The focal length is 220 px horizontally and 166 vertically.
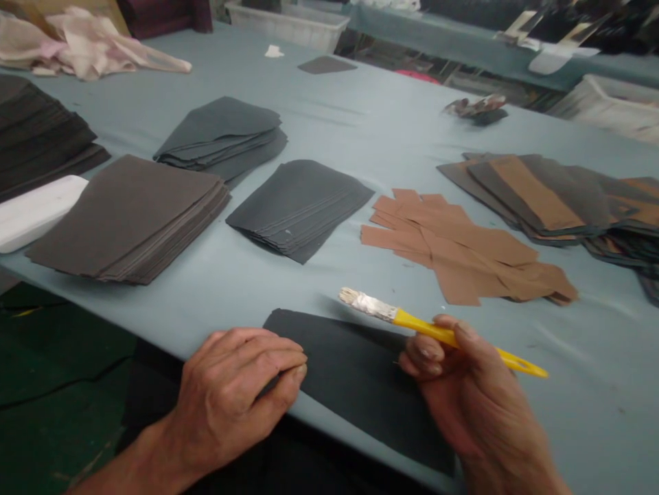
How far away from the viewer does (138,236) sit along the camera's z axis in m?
0.189

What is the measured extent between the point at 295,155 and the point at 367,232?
253mm

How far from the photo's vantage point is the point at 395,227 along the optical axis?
38.6 centimetres

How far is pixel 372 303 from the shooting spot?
9.52 inches

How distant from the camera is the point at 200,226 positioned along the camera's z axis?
0.263m

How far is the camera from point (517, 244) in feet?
1.416

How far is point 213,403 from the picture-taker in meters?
0.138

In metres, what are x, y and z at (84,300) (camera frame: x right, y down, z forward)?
(-0.264, 0.078, 0.180)

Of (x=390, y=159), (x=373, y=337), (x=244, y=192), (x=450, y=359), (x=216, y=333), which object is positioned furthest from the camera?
(x=390, y=159)

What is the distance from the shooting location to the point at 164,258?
21.6 centimetres

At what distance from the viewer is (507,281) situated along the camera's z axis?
0.372 metres

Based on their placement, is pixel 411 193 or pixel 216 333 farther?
pixel 411 193

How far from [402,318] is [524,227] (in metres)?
0.381

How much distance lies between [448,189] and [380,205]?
0.570 ft

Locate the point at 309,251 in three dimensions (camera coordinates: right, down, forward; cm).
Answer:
(-2.9, 0.7, 30.1)

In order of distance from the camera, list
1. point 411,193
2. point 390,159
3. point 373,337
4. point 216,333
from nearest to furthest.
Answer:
point 216,333 → point 373,337 → point 411,193 → point 390,159

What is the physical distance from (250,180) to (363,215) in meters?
0.205

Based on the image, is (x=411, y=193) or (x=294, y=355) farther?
(x=411, y=193)

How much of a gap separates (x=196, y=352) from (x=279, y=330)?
8.9 centimetres

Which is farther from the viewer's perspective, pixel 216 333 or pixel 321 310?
pixel 321 310

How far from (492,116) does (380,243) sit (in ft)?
2.324

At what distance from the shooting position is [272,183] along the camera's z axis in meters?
0.358

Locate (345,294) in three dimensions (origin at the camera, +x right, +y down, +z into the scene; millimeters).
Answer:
(15, 69, 247)
